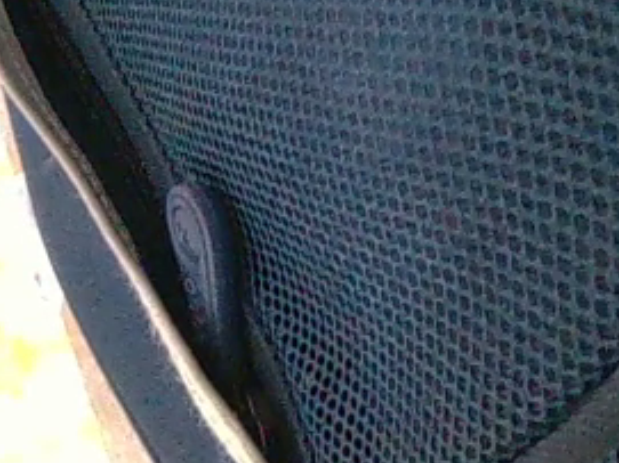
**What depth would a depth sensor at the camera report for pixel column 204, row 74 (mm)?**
About 130 mm.

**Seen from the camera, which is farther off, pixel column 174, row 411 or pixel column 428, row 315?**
Pixel column 174, row 411.

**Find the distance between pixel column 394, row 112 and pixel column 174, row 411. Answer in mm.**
About 76 mm.

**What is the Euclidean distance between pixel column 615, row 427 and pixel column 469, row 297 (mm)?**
About 21 mm.

